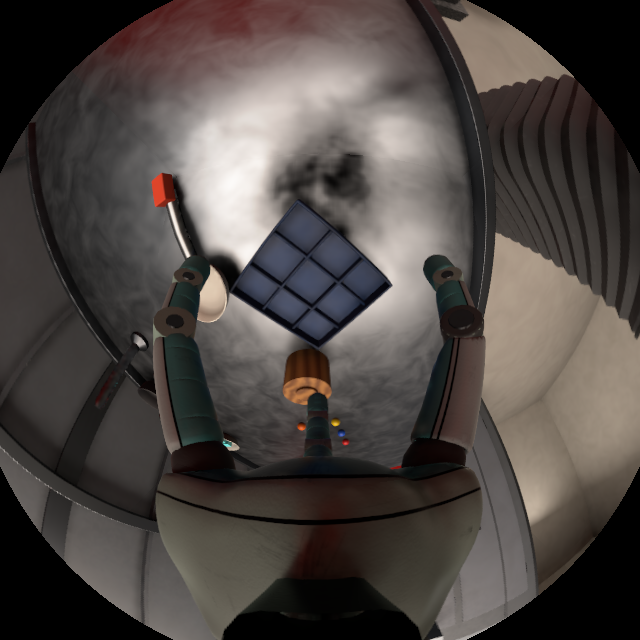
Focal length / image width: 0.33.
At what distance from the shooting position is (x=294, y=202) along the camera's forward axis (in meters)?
0.20

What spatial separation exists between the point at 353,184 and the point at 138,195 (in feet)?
0.87

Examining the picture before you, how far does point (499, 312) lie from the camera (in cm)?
133.2

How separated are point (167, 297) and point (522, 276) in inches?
79.77

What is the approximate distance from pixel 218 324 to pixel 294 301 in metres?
0.12

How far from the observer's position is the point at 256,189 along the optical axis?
184 mm

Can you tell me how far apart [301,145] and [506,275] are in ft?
5.67

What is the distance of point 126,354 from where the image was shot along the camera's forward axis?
10.14 inches

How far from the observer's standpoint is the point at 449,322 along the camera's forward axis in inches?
2.68

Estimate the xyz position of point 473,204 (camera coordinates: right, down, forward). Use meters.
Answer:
(0.188, -0.142, 0.185)

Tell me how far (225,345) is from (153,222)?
21.1 cm

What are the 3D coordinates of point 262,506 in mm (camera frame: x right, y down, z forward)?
(-8, 25, 20)

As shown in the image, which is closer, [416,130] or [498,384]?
[416,130]

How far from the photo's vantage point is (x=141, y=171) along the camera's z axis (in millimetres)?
146

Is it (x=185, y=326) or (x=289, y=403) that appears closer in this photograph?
(x=185, y=326)

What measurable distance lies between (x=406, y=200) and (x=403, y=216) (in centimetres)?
1.9

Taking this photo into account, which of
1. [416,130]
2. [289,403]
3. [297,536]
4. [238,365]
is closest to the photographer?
[297,536]

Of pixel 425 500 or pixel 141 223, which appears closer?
pixel 425 500

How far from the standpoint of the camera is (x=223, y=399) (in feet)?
1.32

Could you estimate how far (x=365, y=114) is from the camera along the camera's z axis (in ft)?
0.45

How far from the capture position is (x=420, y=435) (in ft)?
0.16

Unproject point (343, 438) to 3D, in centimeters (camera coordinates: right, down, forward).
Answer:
(6.6, 33.0, 52.6)

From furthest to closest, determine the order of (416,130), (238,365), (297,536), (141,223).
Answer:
(238,365), (141,223), (416,130), (297,536)
